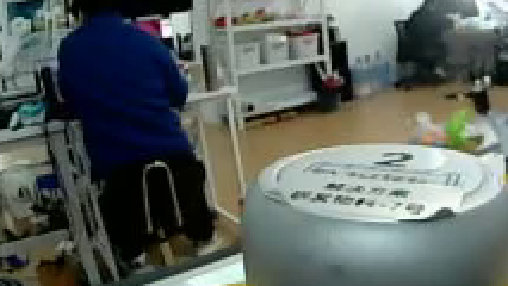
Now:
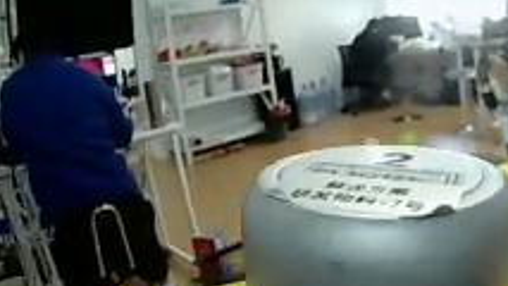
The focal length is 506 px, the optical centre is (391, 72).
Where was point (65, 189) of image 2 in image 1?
[118, 146]
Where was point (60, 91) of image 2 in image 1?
[119, 51]
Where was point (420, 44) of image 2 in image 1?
[476, 23]
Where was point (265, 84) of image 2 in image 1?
[320, 55]
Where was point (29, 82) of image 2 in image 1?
[88, 40]
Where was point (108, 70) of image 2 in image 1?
[165, 32]
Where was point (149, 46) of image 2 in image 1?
[206, 12]
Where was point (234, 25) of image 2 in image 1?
out of view
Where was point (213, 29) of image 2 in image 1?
out of view
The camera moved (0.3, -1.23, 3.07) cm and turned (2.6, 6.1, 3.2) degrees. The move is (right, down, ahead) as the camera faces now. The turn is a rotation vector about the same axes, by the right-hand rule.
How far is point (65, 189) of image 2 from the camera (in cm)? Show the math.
In image 1: (118, 146)
Lens distortion: too large to triangulate
Estimated depth: about 138.5 cm
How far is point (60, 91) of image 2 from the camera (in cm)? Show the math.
In image 1: (119, 51)
Lens distortion: too large to triangulate
Estimated depth: about 144.0 cm
